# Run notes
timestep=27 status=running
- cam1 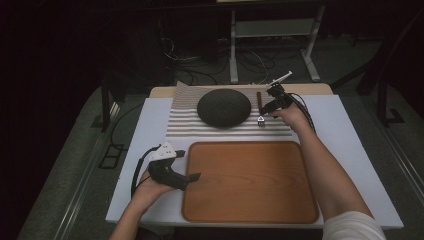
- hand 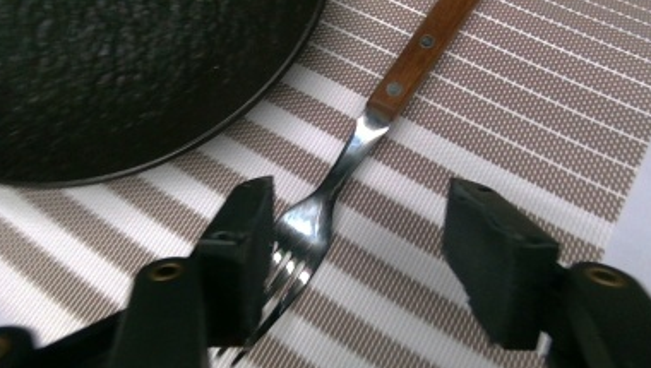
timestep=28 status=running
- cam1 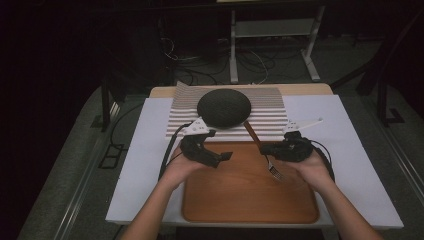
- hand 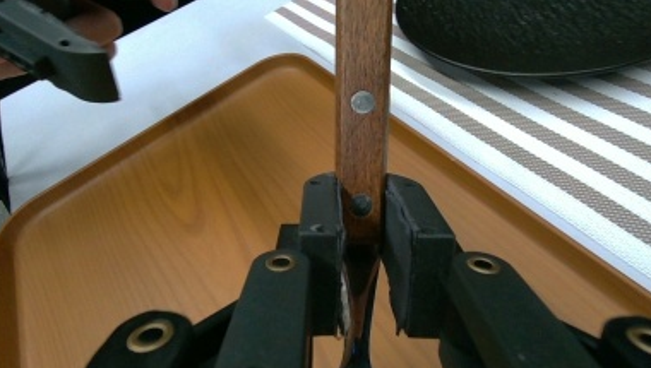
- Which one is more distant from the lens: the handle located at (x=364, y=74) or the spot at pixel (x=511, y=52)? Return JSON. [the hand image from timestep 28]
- {"estimate": "spot at pixel (x=511, y=52)"}
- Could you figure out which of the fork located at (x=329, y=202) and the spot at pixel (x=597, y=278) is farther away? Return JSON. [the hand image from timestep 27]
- {"estimate": "fork located at (x=329, y=202)"}
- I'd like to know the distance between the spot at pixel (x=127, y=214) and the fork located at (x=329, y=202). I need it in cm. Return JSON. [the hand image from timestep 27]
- {"estimate_cm": 8.5}
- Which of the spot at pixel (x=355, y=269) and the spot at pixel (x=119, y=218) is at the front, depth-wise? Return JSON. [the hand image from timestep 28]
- {"estimate": "spot at pixel (x=355, y=269)"}
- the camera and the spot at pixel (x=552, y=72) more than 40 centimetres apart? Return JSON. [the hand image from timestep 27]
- {"estimate": false}
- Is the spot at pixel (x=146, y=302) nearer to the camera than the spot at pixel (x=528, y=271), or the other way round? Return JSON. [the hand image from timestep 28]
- {"estimate": "spot at pixel (x=528, y=271)"}
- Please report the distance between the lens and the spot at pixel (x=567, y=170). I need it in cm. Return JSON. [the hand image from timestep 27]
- {"estimate_cm": 14.9}
